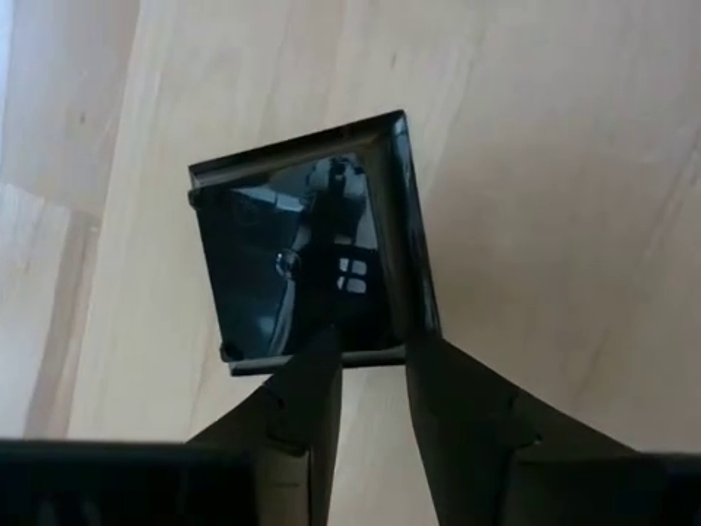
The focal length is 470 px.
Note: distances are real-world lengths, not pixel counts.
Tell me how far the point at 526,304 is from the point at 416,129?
4.8 cm

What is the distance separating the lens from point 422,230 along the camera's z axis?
11.6 cm

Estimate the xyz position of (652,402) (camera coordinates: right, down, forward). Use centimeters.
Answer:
(6.6, 3.1, 10.8)

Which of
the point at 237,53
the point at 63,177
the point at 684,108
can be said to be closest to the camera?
the point at 684,108

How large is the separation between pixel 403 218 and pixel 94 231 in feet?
0.33

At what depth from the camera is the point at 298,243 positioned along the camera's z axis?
0.401ft

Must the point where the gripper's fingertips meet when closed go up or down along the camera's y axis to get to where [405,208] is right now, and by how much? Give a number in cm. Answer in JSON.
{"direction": "up", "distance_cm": 3.3}

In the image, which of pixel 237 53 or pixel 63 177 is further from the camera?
pixel 63 177

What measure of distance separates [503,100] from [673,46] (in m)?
0.03

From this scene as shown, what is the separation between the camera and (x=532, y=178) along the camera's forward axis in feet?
0.36

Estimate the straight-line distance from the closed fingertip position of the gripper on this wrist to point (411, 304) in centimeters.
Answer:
1.8

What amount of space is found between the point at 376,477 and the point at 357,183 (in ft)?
0.26

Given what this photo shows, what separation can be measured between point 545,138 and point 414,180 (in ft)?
0.10

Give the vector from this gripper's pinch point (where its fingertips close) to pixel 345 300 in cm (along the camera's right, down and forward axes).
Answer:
(-0.3, -1.1, 1.1)

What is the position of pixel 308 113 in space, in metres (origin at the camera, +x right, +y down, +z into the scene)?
(-0.011, -0.038, 0.120)

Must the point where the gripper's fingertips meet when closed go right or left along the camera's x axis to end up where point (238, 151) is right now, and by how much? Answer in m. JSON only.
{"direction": "left", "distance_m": 0.032}

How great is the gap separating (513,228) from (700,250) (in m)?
0.04

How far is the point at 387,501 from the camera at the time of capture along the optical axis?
131mm

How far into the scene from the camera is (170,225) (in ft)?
0.45

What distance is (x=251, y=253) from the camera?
0.13m

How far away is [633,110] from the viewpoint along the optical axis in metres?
0.10

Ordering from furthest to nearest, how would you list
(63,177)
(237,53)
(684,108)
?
1. (63,177)
2. (237,53)
3. (684,108)

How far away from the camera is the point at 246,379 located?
0.14 m

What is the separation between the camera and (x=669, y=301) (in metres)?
0.10

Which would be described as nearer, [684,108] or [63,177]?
[684,108]

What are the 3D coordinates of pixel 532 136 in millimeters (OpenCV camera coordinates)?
(40, -28, 108)

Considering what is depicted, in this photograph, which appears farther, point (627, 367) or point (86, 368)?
point (86, 368)
